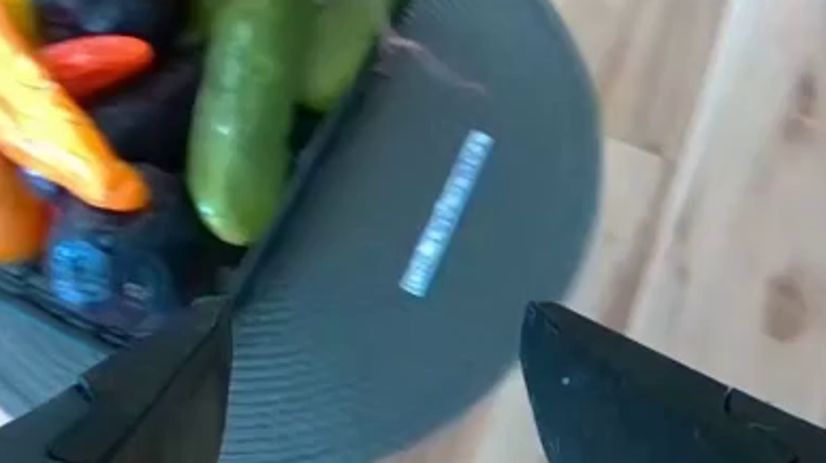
If the robot picked up the grey round disc located at 496,314, which horizontal direction would it need to carry it to reach the cucumber located at 255,92?
Options: left | right

left

Should the gripper translate right or left in the image frame to decrease separation from the small blue label located at 447,208?
Options: right | left

right

Taking the orange pepper located at 16,77 as the fixed target, in which direction, right or left, must the small blue label located at 447,208 travel within the frame?
Options: right | left

left

Quick check: if the gripper pushes 4.4 in straight ahead, do the fingertips stop short of the grey round disc located at 496,314?
Options: No | Yes

Yes

Which vertical direction in the image should the gripper move in to avoid contact with the orange pepper located at 16,77?
Options: up | down

down

Hey, in this wrist-cam shot, is the small blue label located at 447,208 down or up from the orange pepper located at 16,77?
Options: up | down

down

Ignoring left and right, is the small blue label located at 447,208 up or down from the grey round disc located at 496,314 in the picture?
Options: up | down

up

Quick check: if the gripper pushes 6 in straight ahead, do the fingertips stop short of the small blue label located at 447,208?
Options: No | Yes

Yes

